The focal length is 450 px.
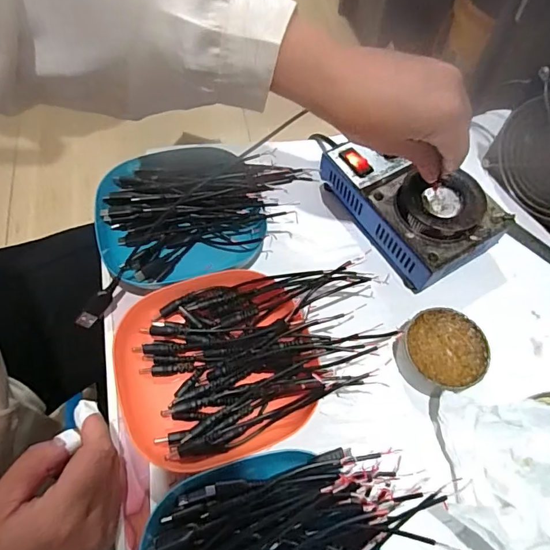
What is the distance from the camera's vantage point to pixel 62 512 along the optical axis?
25.1 cm

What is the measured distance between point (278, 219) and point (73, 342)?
0.26 metres

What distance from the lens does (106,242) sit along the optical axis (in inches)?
15.56

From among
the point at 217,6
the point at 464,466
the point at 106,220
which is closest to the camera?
the point at 217,6

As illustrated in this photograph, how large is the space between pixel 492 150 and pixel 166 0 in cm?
33.8

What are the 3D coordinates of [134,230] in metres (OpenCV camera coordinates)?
(-0.123, -0.039, 0.396)

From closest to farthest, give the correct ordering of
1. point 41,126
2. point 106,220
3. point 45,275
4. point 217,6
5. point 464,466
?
point 217,6 < point 464,466 < point 106,220 < point 45,275 < point 41,126

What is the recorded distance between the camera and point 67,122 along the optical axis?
112.8 cm

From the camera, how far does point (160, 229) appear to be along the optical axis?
1.300 feet

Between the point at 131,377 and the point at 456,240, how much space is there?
0.28 m

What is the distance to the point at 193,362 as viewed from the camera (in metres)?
0.35

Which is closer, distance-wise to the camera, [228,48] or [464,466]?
[228,48]

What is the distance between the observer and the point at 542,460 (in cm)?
31.1

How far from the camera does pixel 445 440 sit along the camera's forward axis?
322 millimetres

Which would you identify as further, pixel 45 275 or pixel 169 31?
pixel 45 275

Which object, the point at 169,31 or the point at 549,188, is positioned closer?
the point at 169,31

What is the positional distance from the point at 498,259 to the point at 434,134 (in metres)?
0.17

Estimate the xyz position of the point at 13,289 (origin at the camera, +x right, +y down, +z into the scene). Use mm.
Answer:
(-264, 15, 454)

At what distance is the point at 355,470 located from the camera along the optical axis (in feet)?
0.92

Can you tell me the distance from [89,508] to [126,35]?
0.941ft

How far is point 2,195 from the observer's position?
109.2 centimetres

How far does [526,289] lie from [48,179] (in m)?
1.08

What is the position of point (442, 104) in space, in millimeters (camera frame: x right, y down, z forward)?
(104, -105, 279)
